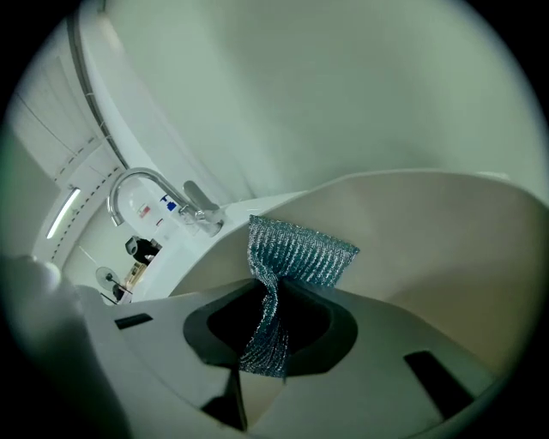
Is point (339, 260) farther from the camera than point (185, 191)? -> No.
What distance is point (220, 212) from the camera at (inches)? -> Depth: 10.9 in.
Estimate, in the real 3D scene, the distance from point (185, 191) to point (220, 212). (in inches) -> That's roughly 3.3 in.
Say the depth of point (274, 216). (in inches) -> Maybe 4.9 in.
Does point (225, 225) lie farther from the camera than point (307, 243)? -> Yes.
